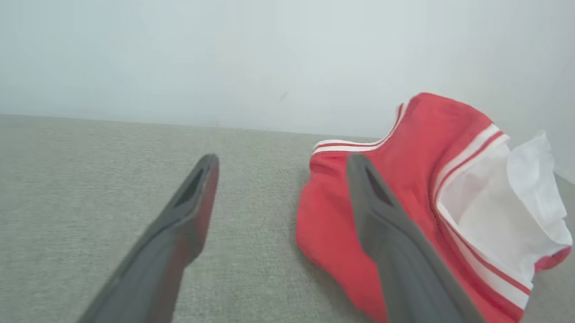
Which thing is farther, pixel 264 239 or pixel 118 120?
pixel 118 120

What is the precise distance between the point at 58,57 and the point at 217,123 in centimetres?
26.3

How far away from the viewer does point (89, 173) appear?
27.5cm

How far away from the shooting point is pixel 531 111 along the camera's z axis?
0.776 meters

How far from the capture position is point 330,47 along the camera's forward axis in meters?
0.565

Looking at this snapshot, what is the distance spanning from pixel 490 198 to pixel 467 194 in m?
0.014

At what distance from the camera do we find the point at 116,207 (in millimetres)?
247

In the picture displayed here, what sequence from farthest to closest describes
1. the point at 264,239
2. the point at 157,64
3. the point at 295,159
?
the point at 157,64, the point at 295,159, the point at 264,239

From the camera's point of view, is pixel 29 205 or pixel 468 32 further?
pixel 468 32

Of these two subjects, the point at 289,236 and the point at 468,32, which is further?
the point at 468,32

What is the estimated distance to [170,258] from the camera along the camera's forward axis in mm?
73

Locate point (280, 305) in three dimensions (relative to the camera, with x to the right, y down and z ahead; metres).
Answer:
(-0.005, 0.096, 0.212)

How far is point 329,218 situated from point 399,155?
73 millimetres

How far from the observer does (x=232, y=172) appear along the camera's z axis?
0.326 m

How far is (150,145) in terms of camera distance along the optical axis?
1.112 ft

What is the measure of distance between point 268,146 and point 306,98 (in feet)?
0.767

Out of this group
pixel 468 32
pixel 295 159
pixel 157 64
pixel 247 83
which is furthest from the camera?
pixel 468 32

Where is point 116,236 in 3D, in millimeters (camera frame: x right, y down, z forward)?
(-123, 54, 224)

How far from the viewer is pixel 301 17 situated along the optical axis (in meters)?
0.526

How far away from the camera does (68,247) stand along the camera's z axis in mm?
208

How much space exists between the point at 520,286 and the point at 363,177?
0.610 feet

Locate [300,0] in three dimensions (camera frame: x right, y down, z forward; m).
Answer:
(0.021, -0.261, 0.512)

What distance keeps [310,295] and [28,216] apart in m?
0.211
